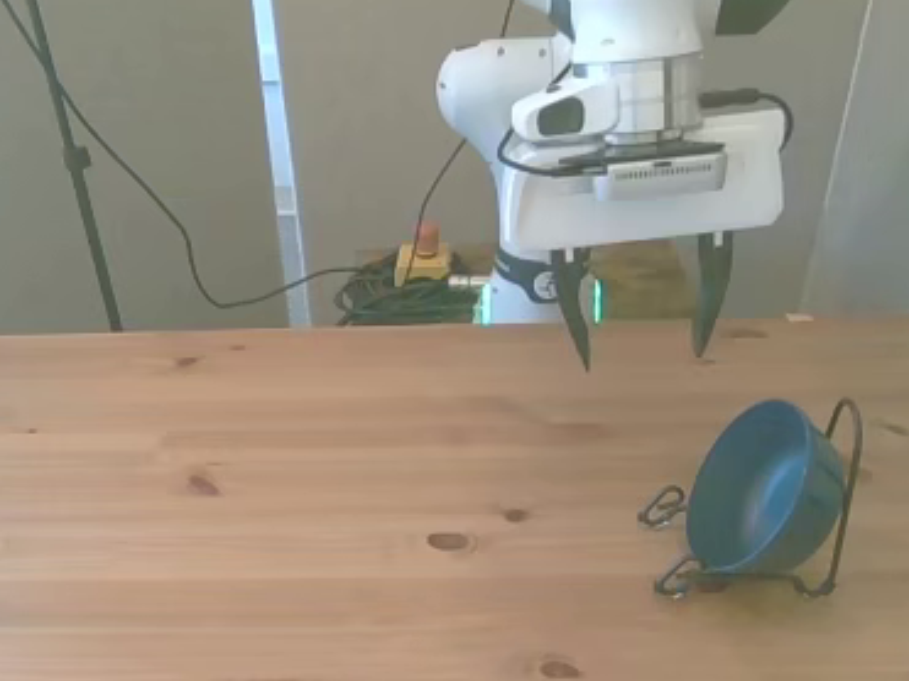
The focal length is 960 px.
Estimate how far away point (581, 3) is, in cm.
62.8
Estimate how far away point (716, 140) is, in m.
0.662
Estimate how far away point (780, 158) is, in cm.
66.7
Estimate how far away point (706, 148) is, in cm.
66.4
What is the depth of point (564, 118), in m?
0.642
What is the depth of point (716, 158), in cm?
66.9
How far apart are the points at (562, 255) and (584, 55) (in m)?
0.138
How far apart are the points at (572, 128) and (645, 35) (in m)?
0.072
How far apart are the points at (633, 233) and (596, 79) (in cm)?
11.2
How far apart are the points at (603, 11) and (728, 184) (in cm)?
15.1
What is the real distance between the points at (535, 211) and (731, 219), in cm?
13.9
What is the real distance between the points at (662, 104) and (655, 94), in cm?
0.8
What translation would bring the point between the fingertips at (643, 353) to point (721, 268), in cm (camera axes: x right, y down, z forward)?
4.8, -6.1, -3.7
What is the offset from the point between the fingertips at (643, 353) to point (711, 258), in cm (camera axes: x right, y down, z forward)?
4.0, -6.8, -4.0
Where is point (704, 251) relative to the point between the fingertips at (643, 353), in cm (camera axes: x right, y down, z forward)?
3.4, -7.3, -4.2
